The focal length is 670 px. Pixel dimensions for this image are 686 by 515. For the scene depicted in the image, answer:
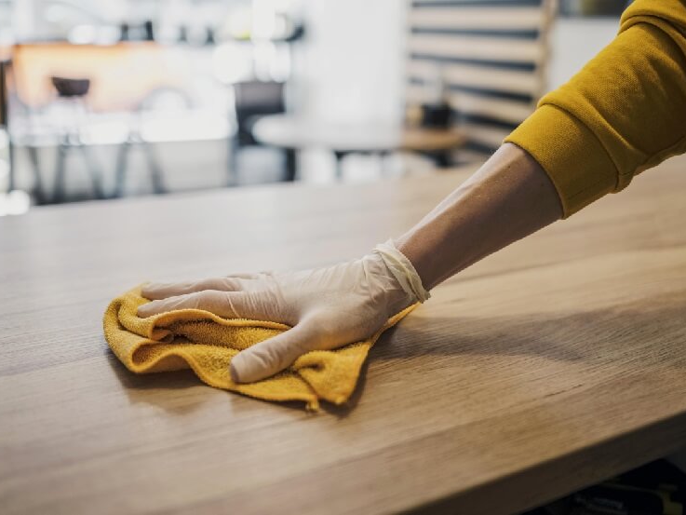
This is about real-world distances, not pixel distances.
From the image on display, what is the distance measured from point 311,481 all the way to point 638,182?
1.23 m

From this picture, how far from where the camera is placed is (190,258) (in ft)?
3.31

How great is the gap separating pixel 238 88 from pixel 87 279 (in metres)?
3.82

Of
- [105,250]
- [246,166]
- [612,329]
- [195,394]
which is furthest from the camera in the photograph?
[246,166]

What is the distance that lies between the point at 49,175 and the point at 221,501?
16.9ft

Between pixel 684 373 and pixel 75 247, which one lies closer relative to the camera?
pixel 684 373

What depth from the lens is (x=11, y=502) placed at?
489mm

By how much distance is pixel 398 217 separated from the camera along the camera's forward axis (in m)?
1.23

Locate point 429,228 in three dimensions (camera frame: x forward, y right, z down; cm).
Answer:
(78, 10, -3)

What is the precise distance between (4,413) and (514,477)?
45 cm

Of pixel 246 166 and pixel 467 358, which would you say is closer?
pixel 467 358

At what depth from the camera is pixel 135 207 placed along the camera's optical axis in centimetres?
129

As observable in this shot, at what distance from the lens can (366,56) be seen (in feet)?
17.6

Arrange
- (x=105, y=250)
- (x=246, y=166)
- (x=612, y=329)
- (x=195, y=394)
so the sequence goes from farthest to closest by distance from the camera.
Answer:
1. (x=246, y=166)
2. (x=105, y=250)
3. (x=612, y=329)
4. (x=195, y=394)

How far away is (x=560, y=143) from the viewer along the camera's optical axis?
2.41ft

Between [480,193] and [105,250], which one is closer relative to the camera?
[480,193]

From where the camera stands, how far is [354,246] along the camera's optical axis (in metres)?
1.06

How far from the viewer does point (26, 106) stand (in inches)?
189

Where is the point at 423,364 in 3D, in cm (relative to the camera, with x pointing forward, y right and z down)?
(71, 8, 11)

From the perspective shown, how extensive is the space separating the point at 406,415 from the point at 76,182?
4.97 metres

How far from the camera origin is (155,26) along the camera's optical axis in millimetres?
5146

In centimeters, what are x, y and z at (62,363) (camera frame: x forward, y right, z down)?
(69, -29, 11)

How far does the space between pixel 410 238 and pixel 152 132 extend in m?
5.07
